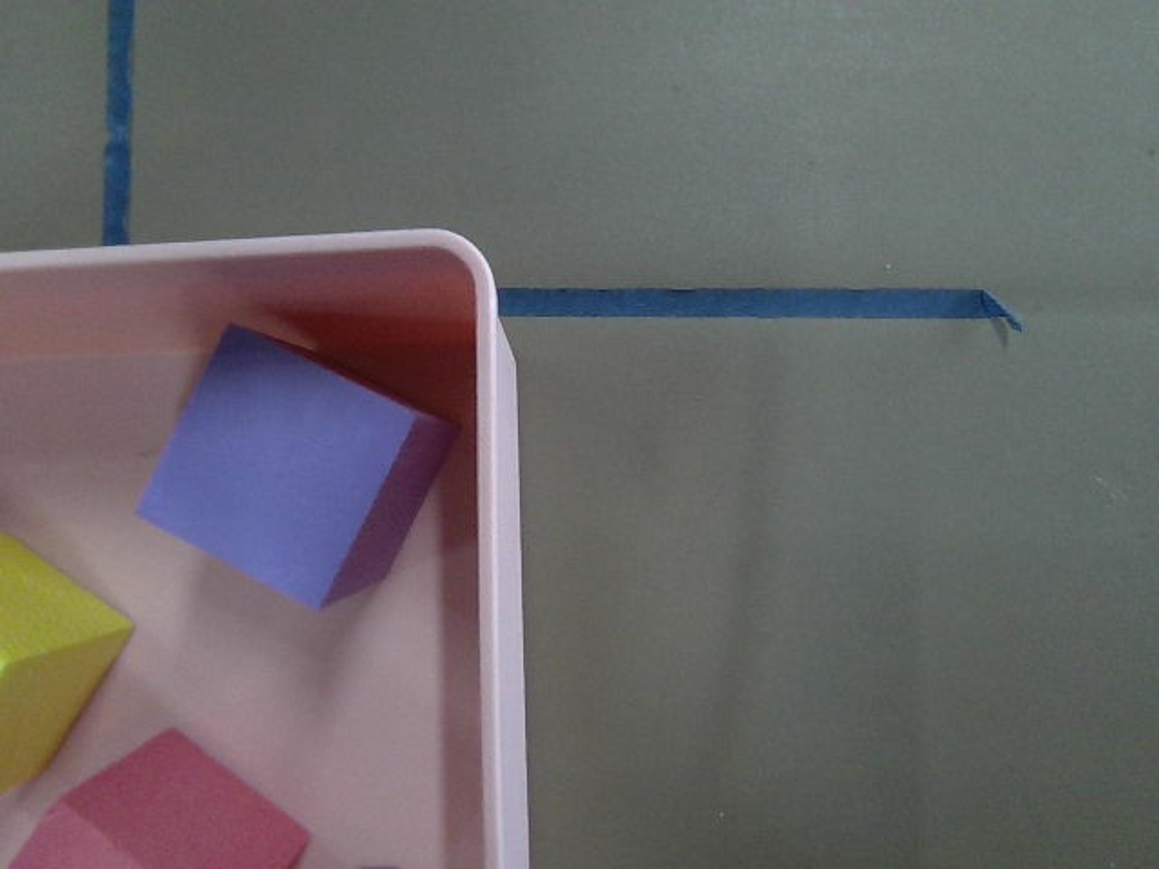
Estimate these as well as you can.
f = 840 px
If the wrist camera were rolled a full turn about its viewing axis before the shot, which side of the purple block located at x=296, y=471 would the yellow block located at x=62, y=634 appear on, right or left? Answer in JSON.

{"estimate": "left"}

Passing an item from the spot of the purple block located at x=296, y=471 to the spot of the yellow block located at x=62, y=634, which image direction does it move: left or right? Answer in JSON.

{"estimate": "left"}

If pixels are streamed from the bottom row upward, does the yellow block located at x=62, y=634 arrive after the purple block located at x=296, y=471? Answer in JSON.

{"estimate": "no"}

